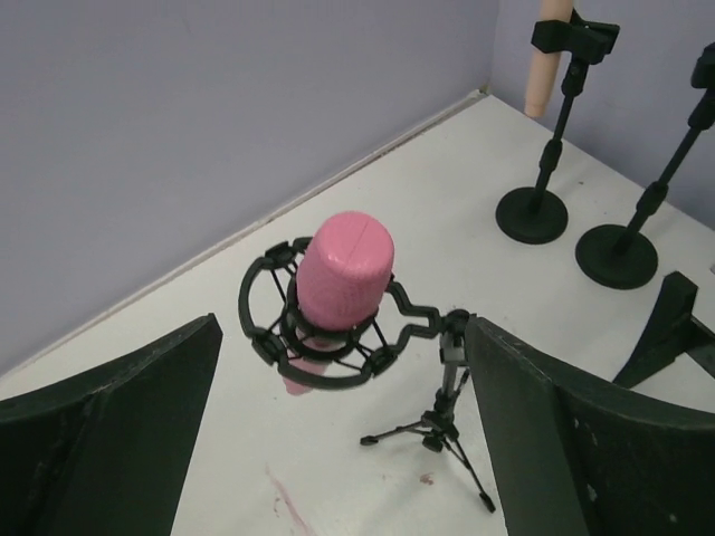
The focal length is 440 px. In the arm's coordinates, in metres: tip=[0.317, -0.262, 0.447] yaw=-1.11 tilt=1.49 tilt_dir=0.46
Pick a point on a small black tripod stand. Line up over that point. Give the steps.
Small black tripod stand: pixel (441, 419)
Going straight down, the gripper lands at: (392, 505)
Gap right in the image ≈ 0.054 m
Gap up in the image ≈ 0.049 m
Image right, in the arm's axes = (cos(yaw), sin(yaw)) = (cos(-1.11), sin(-1.11)) = (0.445, -0.896)
Image up, in the arm's axes = (-sin(yaw), cos(yaw)) = (0.896, 0.445)
Move = gap right × image right + gap up × image up = 0.054 × (0.445, -0.896) + 0.049 × (0.896, 0.445) = (0.068, -0.027) m
Target = tip + move = (0.317, -0.262) + (0.068, -0.027) = (0.385, -0.289) m
Length of the move = √(0.068² + (-0.027)²) = 0.073 m
Already lined up (within 0.02 m)? 0.073 ≥ 0.02, so no
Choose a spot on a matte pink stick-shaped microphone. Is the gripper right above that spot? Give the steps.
Matte pink stick-shaped microphone: pixel (341, 274)
Going straight down, the gripper lands at: (392, 505)
Gap right in the image ≈ -0.005 m
Gap up in the image ≈ 0.040 m
Image right, in the arm's axes = (cos(yaw), sin(yaw)) = (cos(-1.11), sin(-1.11)) = (0.445, -0.896)
Image up, in the arm's axes = (-sin(yaw), cos(yaw)) = (0.896, 0.445)
Move = gap right × image right + gap up × image up = -0.005 × (0.445, -0.896) + 0.040 × (0.896, 0.445) = (0.034, 0.022) m
Target = tip + move = (0.317, -0.262) + (0.034, 0.022) = (0.351, -0.240) m
Length of the move = √(0.034² + 0.022²) = 0.040 m
Lined up (within 0.02 m)? 0.040 ≥ 0.02, so no
